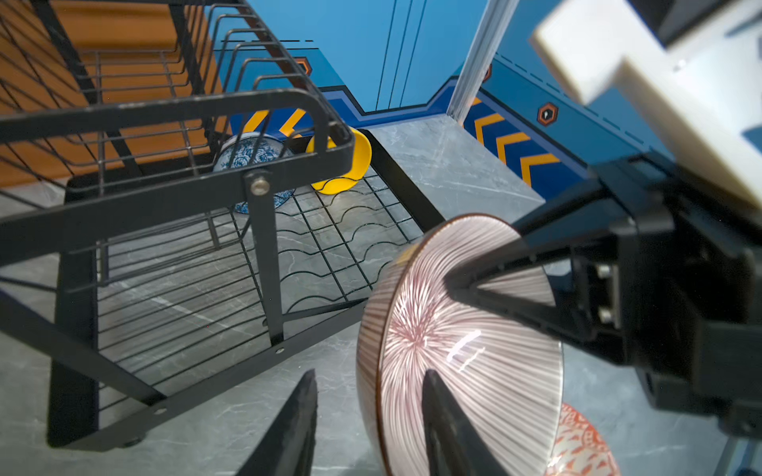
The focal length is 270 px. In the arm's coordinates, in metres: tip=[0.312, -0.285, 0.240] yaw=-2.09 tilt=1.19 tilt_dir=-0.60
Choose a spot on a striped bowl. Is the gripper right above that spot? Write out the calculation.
Striped bowl: pixel (474, 370)
Spot straight below the gripper: (368, 388)
Offset right in the image: about 0.074 m
Offset up in the image: about 0.022 m
Image right, in the arm's axes = (cos(yaw), sin(yaw)) = (cos(-2.09), sin(-2.09)) = (-0.496, -0.868)
Image up, in the arm's axes = (-sin(yaw), cos(yaw)) = (0.868, -0.496)
Move = offset right * image right + offset up * image up = 0.074 * (-0.496, -0.868) + 0.022 * (0.868, -0.496) = (-0.018, -0.075) m
Goal = tip + move = (0.312, -0.285) + (-0.018, -0.075) = (0.294, -0.360) m
Distance to move = sqrt((-0.018)^2 + (-0.075)^2) = 0.077 m
Lined up (within 0.02 m)? 0.077 >= 0.02, so no
